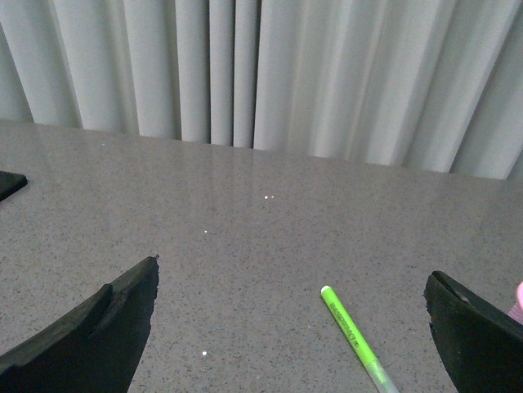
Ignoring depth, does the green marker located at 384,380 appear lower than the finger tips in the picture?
Yes.
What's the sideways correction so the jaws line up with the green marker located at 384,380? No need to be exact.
I'd say 4 in right.
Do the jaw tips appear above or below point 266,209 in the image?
In the image, the jaw tips are below point 266,209.
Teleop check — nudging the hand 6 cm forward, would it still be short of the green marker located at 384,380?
yes
